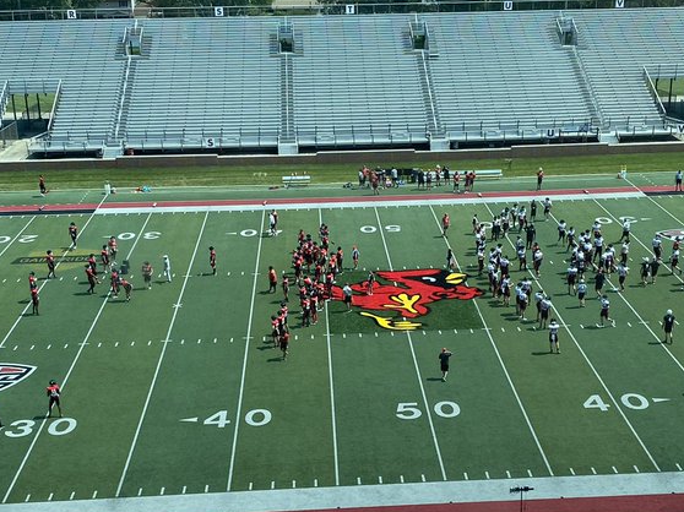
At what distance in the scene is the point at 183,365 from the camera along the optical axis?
3253cm

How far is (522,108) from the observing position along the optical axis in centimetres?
6396

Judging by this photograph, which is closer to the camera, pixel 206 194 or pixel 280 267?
pixel 280 267

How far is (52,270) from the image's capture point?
40936mm

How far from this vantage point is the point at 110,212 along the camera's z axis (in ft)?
163

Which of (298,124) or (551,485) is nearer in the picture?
(551,485)

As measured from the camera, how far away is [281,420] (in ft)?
94.5

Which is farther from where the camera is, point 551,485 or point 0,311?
point 0,311

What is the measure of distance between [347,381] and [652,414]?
8.66m

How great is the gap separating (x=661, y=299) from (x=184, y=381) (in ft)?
54.7

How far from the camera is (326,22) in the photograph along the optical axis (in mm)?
73014

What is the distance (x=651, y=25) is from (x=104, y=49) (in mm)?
35527

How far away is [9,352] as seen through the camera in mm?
33795

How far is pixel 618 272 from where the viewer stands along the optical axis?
3764 cm

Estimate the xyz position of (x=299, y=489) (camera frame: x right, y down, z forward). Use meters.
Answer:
(-1.01, 5.55, 25.33)

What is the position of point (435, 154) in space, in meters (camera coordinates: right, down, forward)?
(5.16, -5.47, 59.67)

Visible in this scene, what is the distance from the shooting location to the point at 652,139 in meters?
61.4

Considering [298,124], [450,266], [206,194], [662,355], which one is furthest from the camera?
[298,124]

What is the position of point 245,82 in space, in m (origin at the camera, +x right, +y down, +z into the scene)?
(-5.79, -10.44, 67.45)

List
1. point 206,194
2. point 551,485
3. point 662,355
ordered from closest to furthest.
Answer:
point 551,485
point 662,355
point 206,194

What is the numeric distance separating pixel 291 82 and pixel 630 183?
23856 millimetres

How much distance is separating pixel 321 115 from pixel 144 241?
22.0m

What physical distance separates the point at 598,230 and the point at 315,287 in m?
12.1
